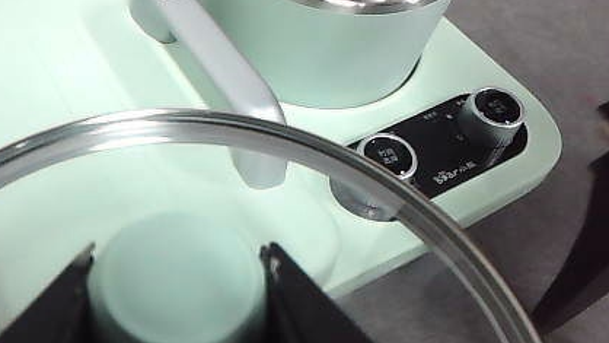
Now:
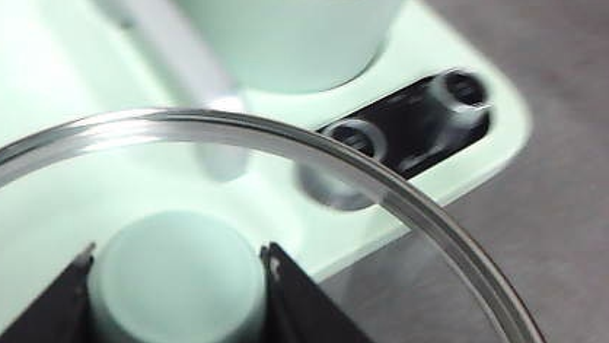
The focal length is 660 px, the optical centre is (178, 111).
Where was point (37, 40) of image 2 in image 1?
[85, 52]
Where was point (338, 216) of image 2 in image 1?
[373, 228]
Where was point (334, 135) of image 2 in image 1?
[366, 148]
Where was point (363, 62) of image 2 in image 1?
[399, 79]
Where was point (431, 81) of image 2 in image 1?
[466, 98]
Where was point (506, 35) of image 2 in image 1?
[538, 58]
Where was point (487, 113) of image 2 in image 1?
[520, 131]
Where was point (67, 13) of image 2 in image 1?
[113, 28]
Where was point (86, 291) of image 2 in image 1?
on the gripper
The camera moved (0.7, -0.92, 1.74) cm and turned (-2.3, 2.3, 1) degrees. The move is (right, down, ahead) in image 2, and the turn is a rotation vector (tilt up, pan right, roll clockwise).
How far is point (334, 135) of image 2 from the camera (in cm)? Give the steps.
In image 1: (366, 148)
Lens distortion: small
Without the rotation = (366, 148) rotated by (2.3, -2.3, -1) degrees = (338, 118)
Shift in y = 118 − 135 = -17 px
Pixels from centre = 118 − 111 = 7 px
Depth = (focal length × move down − pixels from centre × move ahead) / shift = (660 × (-0.92) − 7 × 1.74) / (-17) = (-607.2 − 12.18) / (-17) = -619.38 / (-17) = 36.4 cm
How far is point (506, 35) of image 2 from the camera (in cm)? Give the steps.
In image 1: (538, 58)
Lens distortion: small
Without the rotation = (538, 58) rotated by (2.3, -2.3, -1) degrees = (505, 27)
Shift in y = 27 − 35 = -8 px, too small to triangulate
Estimated depth ≈ 52.5 cm
